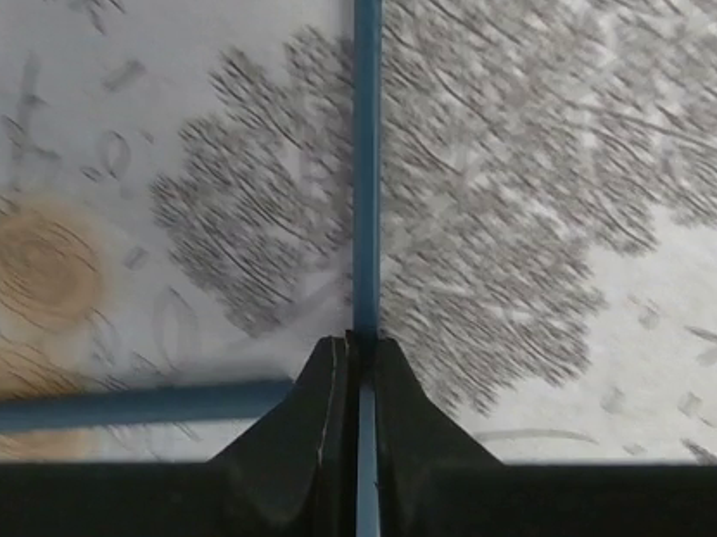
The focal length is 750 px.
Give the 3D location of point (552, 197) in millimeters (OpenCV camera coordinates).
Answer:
(35, -13, 132)

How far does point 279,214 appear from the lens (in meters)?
0.140

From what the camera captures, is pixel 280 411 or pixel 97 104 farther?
pixel 97 104

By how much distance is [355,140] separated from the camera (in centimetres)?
13.0

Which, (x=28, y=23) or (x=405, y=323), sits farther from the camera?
(x=405, y=323)

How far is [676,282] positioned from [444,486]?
11.8 centimetres

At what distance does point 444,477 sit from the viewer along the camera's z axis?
0.034 m

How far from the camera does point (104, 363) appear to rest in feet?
0.537

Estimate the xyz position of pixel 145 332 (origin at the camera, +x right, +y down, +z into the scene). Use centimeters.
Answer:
(-4.5, 1.3, 15.8)

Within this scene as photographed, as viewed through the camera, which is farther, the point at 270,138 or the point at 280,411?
the point at 270,138

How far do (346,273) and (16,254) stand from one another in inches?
2.65

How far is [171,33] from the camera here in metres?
0.124

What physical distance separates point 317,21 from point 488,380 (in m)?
0.080

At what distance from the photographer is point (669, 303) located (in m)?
0.140

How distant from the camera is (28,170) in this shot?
14.1 cm

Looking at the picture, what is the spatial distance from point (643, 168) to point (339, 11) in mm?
58

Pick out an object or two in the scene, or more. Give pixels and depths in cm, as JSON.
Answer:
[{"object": "thin dark rod", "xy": [367, 88], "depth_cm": 12.4}]

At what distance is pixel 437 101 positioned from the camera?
125 millimetres
